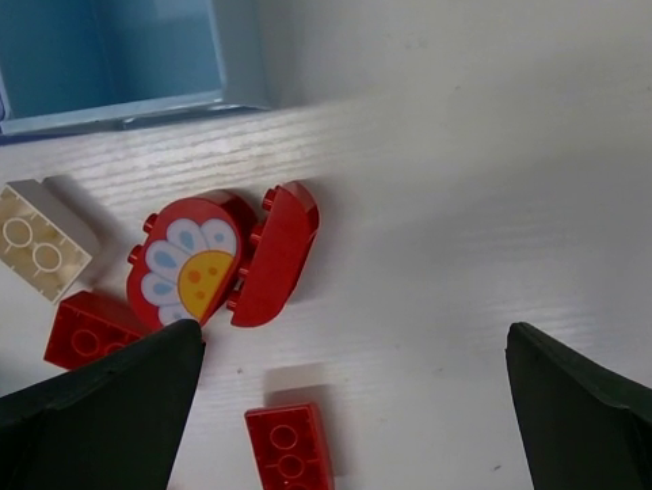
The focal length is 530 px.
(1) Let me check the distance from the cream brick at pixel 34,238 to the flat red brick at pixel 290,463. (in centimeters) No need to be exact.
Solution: 15cm.
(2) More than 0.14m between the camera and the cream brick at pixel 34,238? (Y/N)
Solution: Y.
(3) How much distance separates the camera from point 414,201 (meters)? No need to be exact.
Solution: 0.24m.
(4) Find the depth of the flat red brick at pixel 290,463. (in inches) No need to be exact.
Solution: 10in.
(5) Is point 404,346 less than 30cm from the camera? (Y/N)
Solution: Y.
